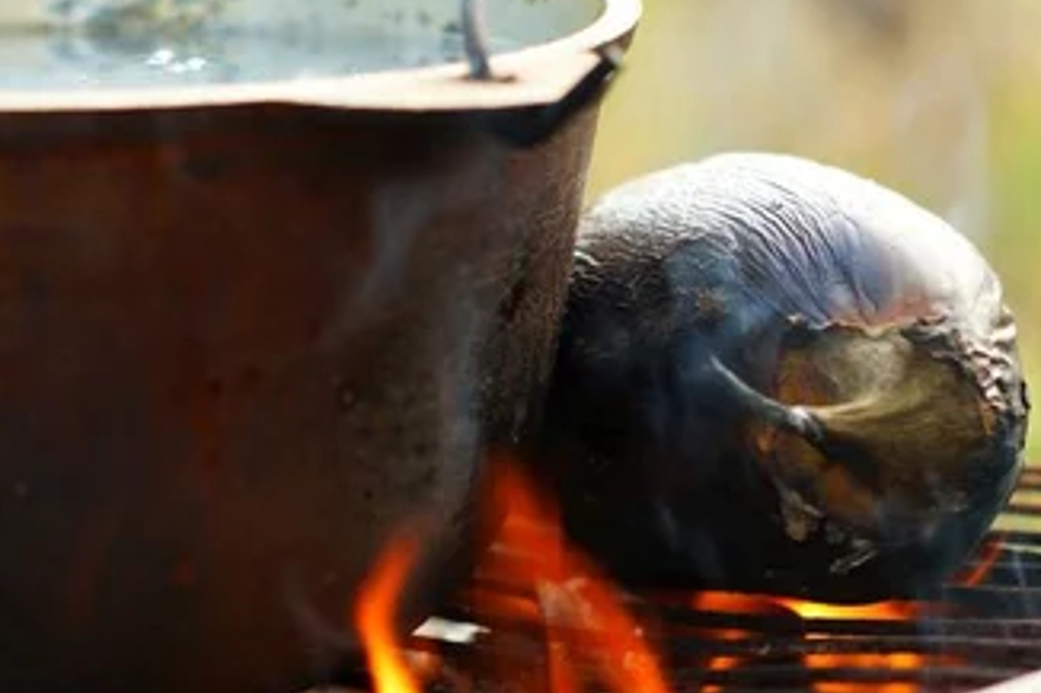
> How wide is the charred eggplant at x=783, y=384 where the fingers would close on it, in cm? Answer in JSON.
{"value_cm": 9.8}
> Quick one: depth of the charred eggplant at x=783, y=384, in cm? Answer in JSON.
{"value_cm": 66.9}
